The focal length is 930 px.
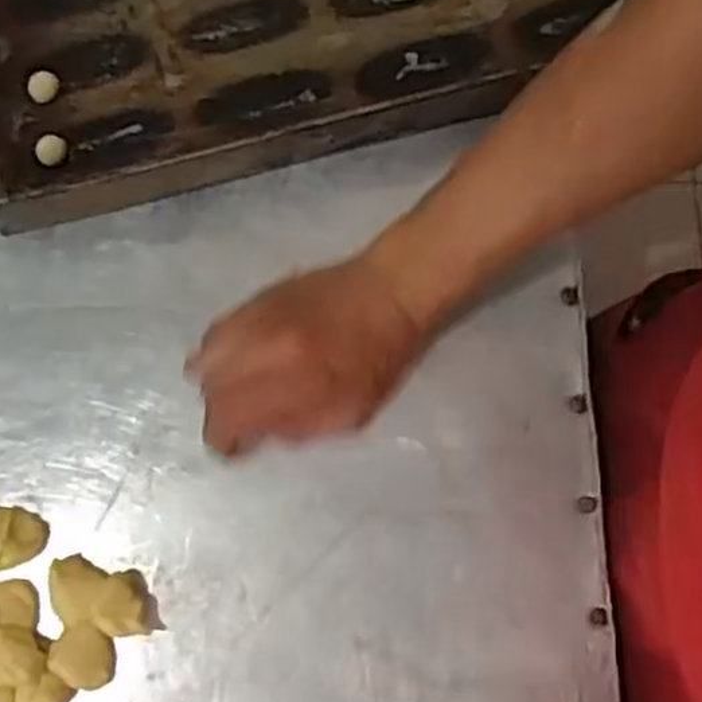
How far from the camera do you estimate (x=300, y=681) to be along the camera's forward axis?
1.761 feet

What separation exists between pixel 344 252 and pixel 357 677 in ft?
0.830

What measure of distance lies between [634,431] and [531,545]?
4.58 inches

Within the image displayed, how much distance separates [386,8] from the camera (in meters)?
0.640

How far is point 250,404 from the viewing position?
50.5 cm

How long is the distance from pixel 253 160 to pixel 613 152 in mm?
242

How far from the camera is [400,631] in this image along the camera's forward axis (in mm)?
547

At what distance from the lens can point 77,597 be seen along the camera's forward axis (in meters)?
0.513

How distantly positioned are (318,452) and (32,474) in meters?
0.173

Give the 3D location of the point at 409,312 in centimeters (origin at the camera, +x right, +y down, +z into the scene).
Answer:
(3.1, -2.2, 51.7)

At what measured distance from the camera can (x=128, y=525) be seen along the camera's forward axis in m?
0.546

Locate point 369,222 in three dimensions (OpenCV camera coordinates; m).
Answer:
(0.010, -0.083, 0.595)

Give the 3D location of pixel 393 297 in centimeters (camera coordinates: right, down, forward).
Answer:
(2.2, -3.0, 51.6)

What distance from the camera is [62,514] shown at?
549mm

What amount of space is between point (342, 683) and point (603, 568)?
165 millimetres

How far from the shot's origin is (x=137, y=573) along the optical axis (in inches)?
21.31

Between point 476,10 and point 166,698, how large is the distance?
487mm

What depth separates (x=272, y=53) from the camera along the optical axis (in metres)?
0.630
